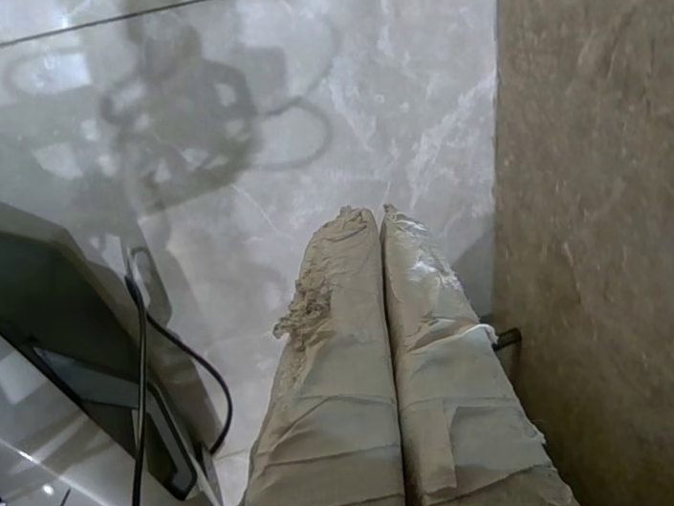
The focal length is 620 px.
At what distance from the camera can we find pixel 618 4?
46.9 centimetres

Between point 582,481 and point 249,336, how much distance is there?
17.17 inches

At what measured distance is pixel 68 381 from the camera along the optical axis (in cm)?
45.3

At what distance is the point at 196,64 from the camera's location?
1.837 ft

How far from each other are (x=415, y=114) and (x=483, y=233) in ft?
0.65

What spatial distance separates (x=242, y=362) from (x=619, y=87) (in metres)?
0.51

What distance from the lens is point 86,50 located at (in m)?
0.53

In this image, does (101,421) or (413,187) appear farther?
(413,187)

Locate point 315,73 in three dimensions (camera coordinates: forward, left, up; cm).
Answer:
(60.0, 2.2, 17.3)

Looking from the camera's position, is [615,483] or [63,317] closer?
[63,317]

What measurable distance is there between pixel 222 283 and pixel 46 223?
7.72 inches

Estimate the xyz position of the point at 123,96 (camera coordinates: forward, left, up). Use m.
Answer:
(0.554, 0.193, 0.141)

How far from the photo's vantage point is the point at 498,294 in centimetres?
82.0

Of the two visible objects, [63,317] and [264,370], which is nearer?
[63,317]

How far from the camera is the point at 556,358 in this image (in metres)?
0.71

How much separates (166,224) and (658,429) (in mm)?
514

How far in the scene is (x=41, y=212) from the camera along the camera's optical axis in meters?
0.59

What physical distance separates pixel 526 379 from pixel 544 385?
5.2 cm

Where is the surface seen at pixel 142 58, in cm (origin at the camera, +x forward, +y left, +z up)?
(54.3, 17.2, 17.1)

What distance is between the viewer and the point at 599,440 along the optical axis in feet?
2.20

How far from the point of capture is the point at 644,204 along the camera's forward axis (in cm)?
50.3
